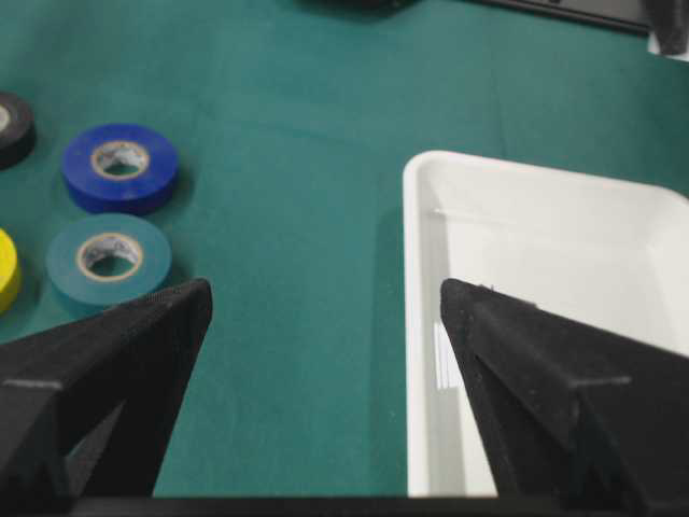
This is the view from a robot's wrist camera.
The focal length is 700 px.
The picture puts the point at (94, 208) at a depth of 17.5 inches.
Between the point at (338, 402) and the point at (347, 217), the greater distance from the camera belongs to the point at (347, 217).
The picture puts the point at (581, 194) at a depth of 19.4 inches.
